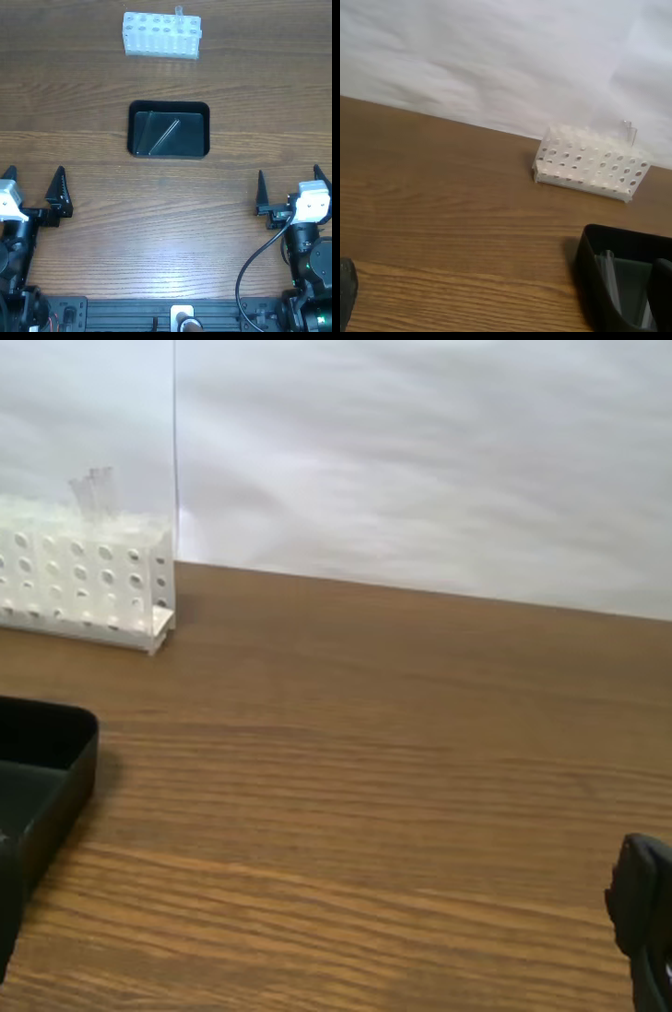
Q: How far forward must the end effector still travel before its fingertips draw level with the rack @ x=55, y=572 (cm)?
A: 37.8
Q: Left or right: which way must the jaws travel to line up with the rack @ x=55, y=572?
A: left
